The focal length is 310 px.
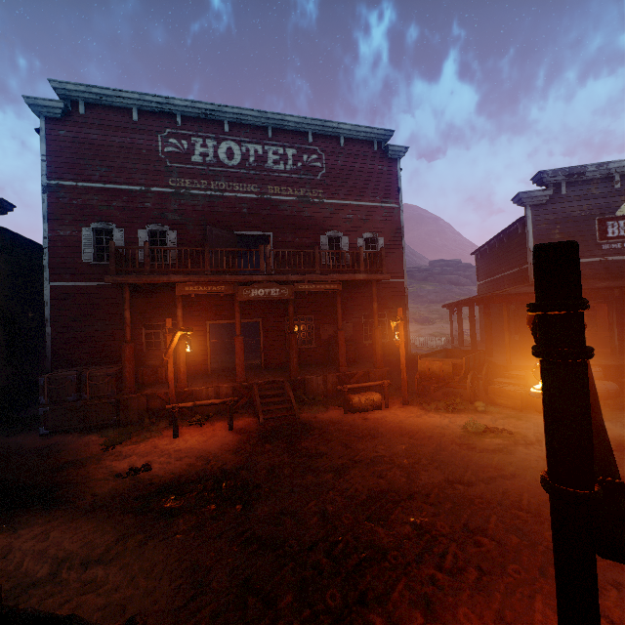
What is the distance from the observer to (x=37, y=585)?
388 centimetres

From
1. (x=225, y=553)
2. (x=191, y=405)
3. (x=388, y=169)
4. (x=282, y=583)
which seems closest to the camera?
(x=282, y=583)

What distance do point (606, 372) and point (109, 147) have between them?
21.1 metres

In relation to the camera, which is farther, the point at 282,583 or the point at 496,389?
the point at 496,389

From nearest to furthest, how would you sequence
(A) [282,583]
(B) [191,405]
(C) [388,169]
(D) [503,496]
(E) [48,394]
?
(A) [282,583] → (D) [503,496] → (B) [191,405] → (E) [48,394] → (C) [388,169]

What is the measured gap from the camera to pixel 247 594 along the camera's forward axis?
3598 mm

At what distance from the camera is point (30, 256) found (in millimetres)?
13742

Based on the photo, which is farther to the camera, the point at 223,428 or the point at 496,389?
the point at 496,389

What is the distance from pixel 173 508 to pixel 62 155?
1405 centimetres

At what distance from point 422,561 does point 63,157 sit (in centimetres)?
1687

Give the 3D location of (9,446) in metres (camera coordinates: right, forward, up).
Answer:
(-8.50, 8.76, -3.76)

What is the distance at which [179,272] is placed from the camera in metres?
13.5

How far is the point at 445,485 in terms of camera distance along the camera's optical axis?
566cm

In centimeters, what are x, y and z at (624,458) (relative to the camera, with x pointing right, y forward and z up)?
(633, 634, -296)

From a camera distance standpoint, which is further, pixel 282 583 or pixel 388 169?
pixel 388 169

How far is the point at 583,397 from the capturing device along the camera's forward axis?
139 centimetres

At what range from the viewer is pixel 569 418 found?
55.8 inches

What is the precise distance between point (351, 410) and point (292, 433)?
2.40 m

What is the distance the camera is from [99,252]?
41.9 feet

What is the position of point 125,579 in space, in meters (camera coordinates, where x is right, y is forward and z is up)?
(-2.33, 3.89, -3.33)

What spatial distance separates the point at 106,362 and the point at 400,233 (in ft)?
49.3

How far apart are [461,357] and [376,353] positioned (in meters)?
3.46

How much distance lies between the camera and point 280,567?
397cm
